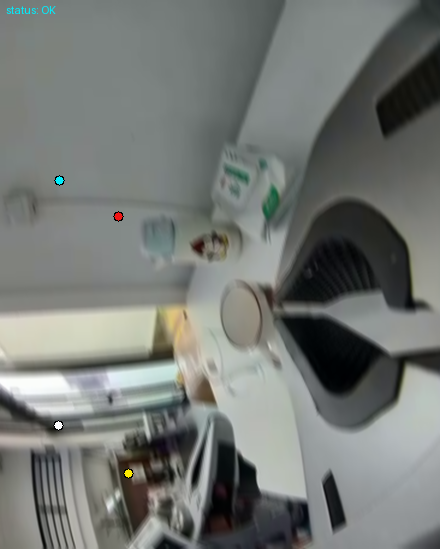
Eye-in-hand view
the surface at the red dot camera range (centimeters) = 44.4
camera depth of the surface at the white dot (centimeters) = 155.3
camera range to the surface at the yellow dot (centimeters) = 207.0
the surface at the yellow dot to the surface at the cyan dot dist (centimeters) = 493.2
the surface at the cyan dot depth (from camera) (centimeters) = 32.3
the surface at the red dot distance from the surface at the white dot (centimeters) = 360.5
